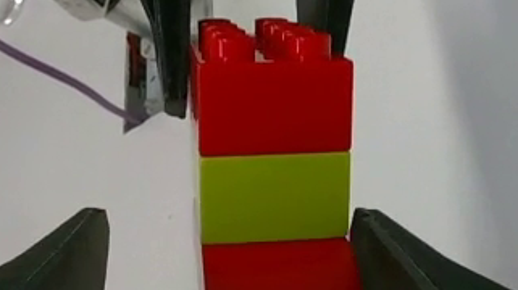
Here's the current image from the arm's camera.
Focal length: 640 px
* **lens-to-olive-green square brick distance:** 5.2 inches
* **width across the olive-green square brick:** 0.7 inches
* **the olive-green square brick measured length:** 1.2 inches
